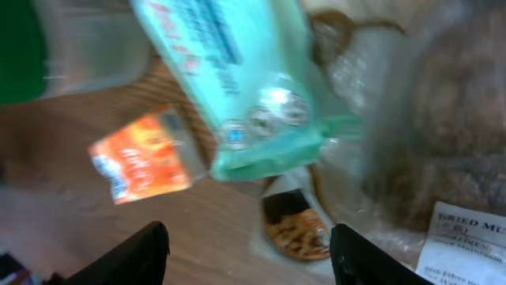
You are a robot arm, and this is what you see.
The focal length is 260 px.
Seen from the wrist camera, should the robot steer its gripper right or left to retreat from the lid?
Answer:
right
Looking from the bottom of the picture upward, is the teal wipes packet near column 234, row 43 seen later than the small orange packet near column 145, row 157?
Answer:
yes
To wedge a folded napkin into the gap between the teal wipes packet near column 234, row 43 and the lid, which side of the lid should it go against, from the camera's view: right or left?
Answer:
right
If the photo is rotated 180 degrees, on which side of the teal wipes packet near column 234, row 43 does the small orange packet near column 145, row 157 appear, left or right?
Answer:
right
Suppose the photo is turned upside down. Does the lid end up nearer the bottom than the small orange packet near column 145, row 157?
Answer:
yes
